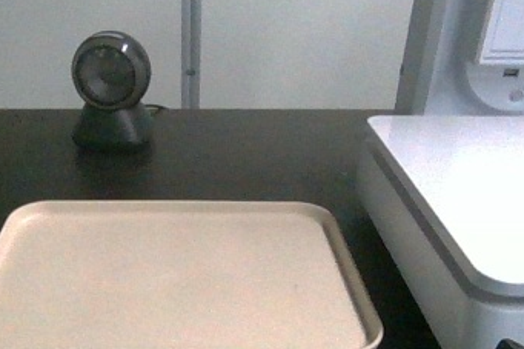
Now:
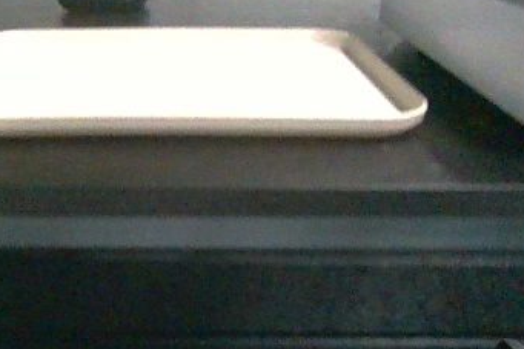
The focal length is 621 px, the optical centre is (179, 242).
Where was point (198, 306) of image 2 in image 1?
out of view
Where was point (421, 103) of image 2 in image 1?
[379, 331]
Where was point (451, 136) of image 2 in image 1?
out of view
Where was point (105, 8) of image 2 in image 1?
[115, 150]
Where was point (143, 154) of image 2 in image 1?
out of view
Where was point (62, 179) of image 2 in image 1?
out of view
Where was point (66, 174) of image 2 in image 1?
out of view
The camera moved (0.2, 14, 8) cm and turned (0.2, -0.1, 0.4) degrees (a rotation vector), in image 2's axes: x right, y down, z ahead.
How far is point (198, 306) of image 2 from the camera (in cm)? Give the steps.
In image 1: out of view, so can't triangulate
Estimated depth: about 31.4 cm
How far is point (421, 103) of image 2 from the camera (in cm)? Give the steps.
In image 1: (379, 331)
Lens distortion: small
Without the rotation = (379, 331) rotated by (-0.2, 0.1, -0.4) degrees = (381, 332)
Shift in y = 332 - 103 = 229 px
Pixels from centre = 332 - 242 = 90 px
Depth = (focal length * move down - pixels from centre * move ahead) / shift = (621 * 14 - 90 * 8) / 229 = (8694 - 720) / 229 = 7974 / 229 = 34.8 cm
